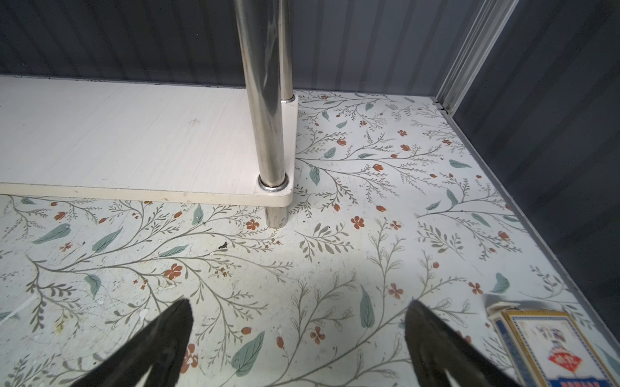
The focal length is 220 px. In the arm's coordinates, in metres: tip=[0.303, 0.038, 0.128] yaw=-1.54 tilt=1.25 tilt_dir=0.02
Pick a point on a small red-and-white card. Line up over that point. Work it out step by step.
Small red-and-white card: pixel (550, 345)
Going straight down, the gripper lands at: (294, 363)
Offset right in the picture ~ 0.210 m
Offset up in the picture ~ 0.014 m
Picture right, in the arm's axes = (cos(yaw), sin(yaw)) = (cos(-1.54), sin(-1.54)) = (0.031, -1.000)
Picture up, in the arm's axes = (-sin(yaw), cos(yaw)) = (1.000, 0.031)
Move = offset right * picture right + offset up * picture up = 0.210 * (0.031, -1.000) + 0.014 * (1.000, 0.031) = (0.021, -0.210) m
New position = tip + move = (0.303, 0.038) + (0.021, -0.210) = (0.324, -0.172) m
Distance to move = sqrt(0.021**2 + (-0.210)**2) = 0.211 m
Already lined up (within 0.02 m)? 0.211 >= 0.02, so no
